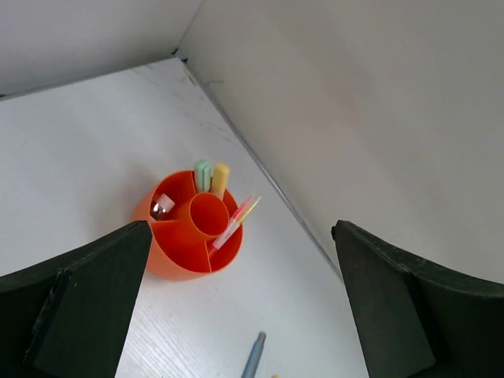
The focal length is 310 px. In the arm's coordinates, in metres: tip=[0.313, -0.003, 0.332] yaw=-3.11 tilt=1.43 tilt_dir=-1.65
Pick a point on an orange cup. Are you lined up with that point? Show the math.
Orange cup: at (183, 238)
Where the gripper would land if it went straight down: (77, 308)
Gap right in the picture: about 0.089 m
Gap up in the picture: about 0.086 m
Picture right, in the arm's axes = (cos(yaw), sin(yaw)) = (cos(-3.11), sin(-3.11)) = (-1.000, -0.032)
Picture up, in the arm's axes = (-sin(yaw), cos(yaw)) = (0.032, -1.000)
Move = gap right * picture right + gap up * picture up = 0.089 * (-1.000, -0.032) + 0.086 * (0.032, -1.000) = (-0.086, -0.089) m
Target = tip + move = (0.313, -0.003) + (-0.086, -0.089) = (0.227, -0.092) m
Length of the move = sqrt((-0.086)^2 + (-0.089)^2) = 0.124 m
Lined up (within 0.02 m)? 0.124 >= 0.02, so no
